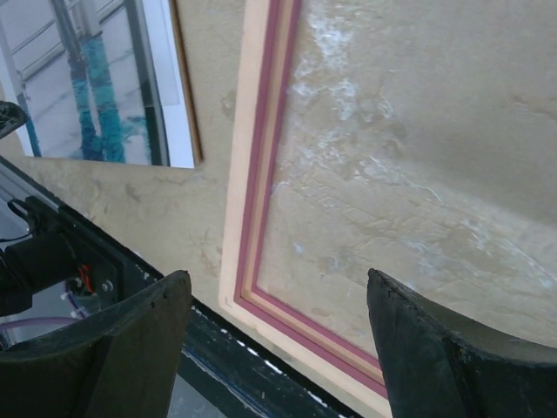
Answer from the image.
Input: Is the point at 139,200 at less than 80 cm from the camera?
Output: Yes.
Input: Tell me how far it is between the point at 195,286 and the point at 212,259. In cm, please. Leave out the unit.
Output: 4.5
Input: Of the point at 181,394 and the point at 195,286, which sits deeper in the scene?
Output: point at 181,394
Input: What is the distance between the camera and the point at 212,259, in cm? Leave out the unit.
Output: 31.7
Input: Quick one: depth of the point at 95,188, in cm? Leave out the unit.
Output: 39.2
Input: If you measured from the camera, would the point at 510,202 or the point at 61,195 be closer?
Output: point at 510,202
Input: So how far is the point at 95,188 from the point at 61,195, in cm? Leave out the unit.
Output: 8.5
